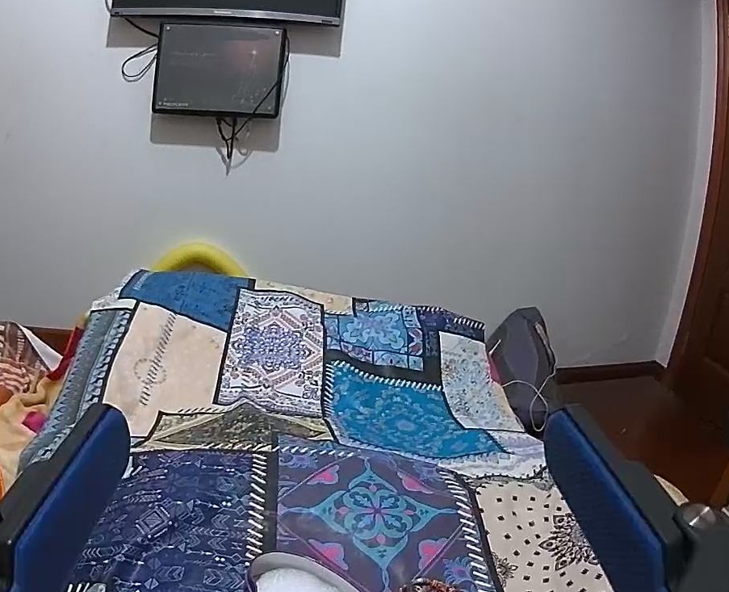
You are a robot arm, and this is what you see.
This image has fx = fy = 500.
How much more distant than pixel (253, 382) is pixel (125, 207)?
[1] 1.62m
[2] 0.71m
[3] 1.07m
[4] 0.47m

2

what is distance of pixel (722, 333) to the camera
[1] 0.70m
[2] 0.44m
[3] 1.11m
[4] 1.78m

4

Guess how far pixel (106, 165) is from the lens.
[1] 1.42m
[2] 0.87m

1

